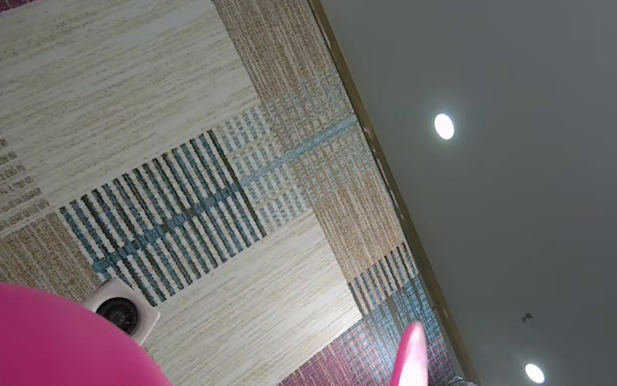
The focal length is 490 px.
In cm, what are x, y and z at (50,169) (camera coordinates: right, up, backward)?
(-30.7, 2.0, -64.3)

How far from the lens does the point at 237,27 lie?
73.8 centimetres

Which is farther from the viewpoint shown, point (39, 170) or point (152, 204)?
point (152, 204)

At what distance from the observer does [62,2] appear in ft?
2.17

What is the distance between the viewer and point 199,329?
0.70 metres

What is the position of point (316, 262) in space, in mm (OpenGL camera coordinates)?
(15, -106, -775)

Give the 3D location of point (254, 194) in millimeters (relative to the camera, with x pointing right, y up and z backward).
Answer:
(-76, -6, -738)

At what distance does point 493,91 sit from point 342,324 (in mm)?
1530

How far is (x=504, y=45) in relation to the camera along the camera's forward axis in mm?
1871

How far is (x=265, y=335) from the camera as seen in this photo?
74.0cm

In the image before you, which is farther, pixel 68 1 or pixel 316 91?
pixel 316 91

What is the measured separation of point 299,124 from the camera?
30.24 inches

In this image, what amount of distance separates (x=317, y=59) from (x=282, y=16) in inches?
2.92

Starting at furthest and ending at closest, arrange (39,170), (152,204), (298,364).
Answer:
(298,364)
(152,204)
(39,170)

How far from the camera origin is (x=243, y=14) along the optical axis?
0.74 metres

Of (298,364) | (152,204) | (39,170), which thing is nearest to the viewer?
(39,170)

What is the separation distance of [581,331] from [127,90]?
2.27 m

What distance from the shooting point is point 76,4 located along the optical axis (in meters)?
0.67

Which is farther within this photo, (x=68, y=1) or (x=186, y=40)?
(x=186, y=40)

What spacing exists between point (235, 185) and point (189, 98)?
0.399ft

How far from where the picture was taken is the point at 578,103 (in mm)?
1693

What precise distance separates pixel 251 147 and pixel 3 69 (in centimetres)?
29.5

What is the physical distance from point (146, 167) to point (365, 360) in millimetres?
452
